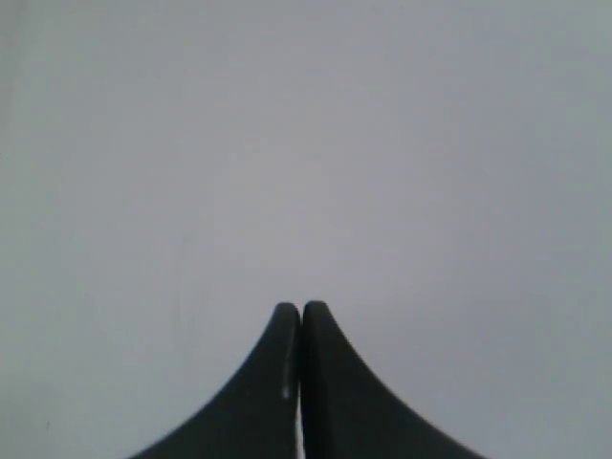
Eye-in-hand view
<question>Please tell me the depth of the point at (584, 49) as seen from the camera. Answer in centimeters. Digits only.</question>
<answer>40.6</answer>
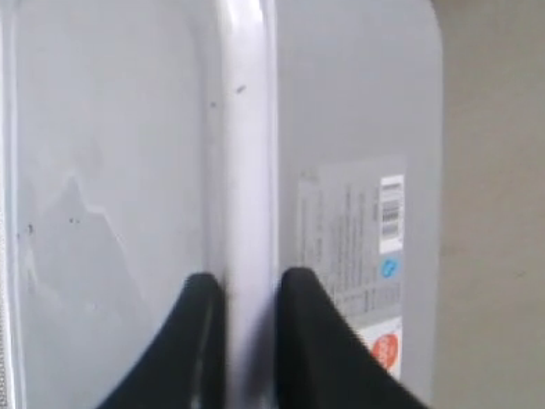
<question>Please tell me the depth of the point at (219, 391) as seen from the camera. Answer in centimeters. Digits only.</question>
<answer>10.5</answer>
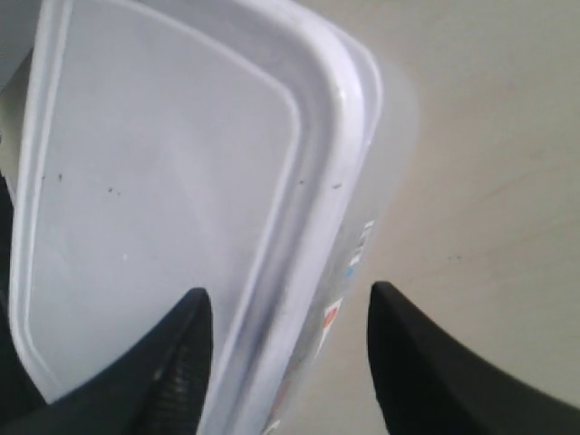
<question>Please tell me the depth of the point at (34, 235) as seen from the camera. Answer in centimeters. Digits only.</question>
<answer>18.9</answer>
